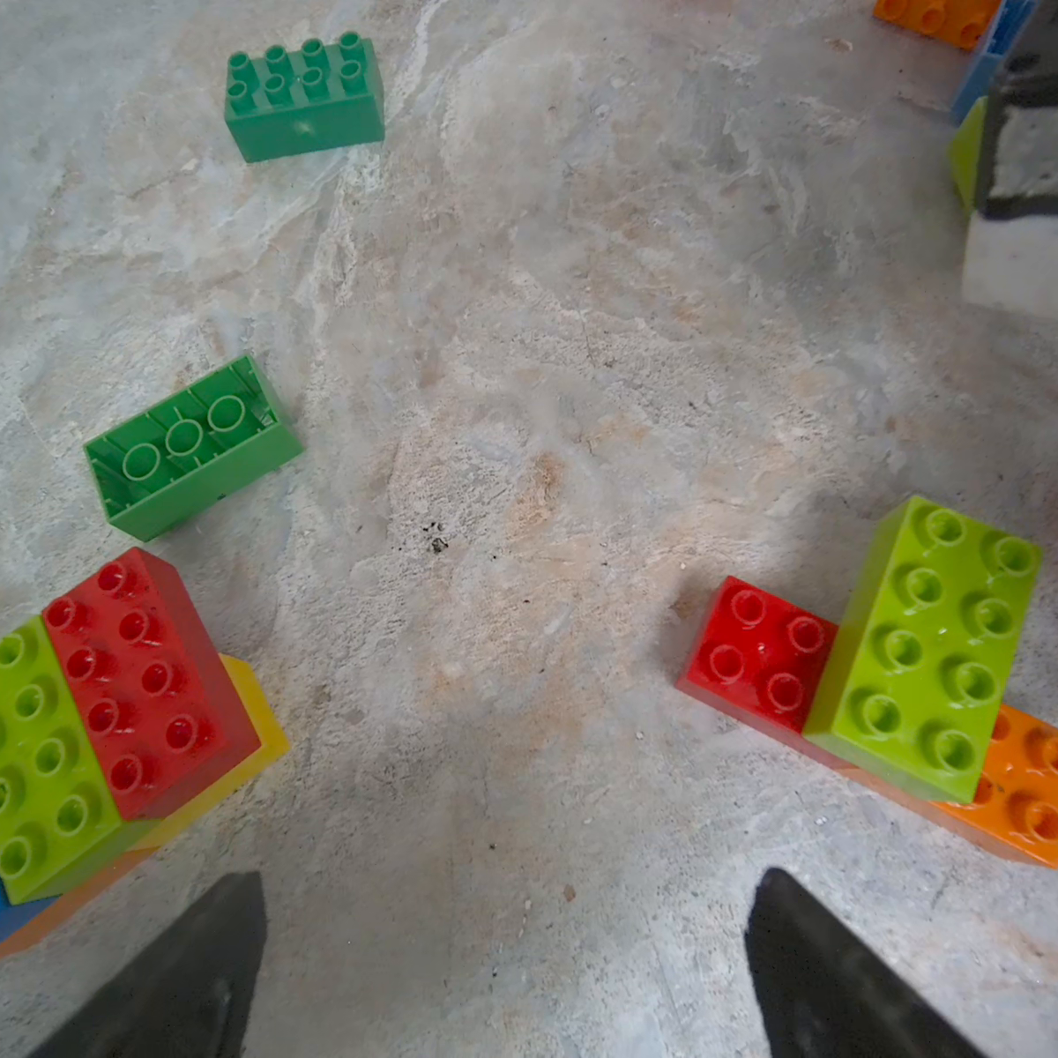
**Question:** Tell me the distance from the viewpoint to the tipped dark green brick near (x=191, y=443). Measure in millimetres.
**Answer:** 206 mm

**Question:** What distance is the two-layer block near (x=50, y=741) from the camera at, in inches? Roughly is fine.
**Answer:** 6 in

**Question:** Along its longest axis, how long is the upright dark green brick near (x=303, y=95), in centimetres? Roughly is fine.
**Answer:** 6 cm

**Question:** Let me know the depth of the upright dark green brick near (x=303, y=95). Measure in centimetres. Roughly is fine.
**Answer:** 24 cm

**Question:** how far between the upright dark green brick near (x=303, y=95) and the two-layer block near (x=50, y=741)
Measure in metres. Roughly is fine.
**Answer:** 0.24 m

